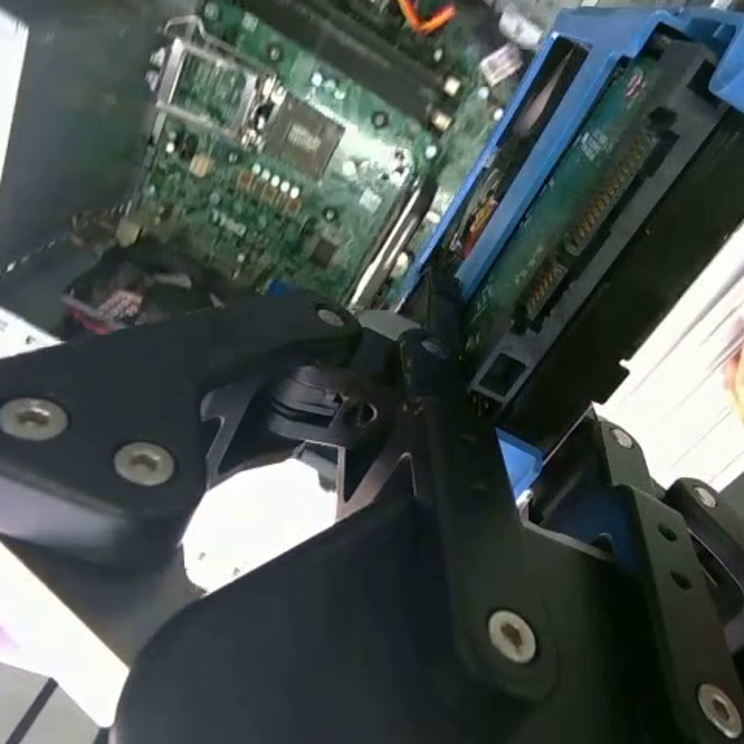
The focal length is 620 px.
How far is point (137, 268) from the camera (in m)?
0.38
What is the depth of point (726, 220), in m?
0.10
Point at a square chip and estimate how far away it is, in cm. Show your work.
Position in the image: (304, 138)
Edge pixels: (272, 120), (332, 153)
Apparent size = sqrt((332 - 272)^2 + (153 - 120)^2) = 68 px
Physical size: about 4.3 cm
Depth = focal length * physical size / apparent size = 620 * 4.3 / 68 = 39.2 cm
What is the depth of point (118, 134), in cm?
37.8
